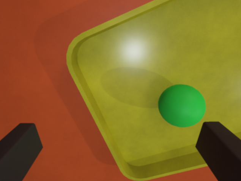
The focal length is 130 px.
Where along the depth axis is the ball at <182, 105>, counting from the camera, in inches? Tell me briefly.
I'd say 6.0 in.
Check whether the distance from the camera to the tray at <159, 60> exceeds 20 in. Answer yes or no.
no
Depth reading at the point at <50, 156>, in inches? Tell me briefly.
The depth is 9.9 in.
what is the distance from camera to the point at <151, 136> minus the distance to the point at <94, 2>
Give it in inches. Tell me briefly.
Depth difference is 2.6 in.
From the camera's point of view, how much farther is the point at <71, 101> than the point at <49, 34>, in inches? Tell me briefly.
Something like 1.4 in.
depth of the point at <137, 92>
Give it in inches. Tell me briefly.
Estimated at 8.0 in.
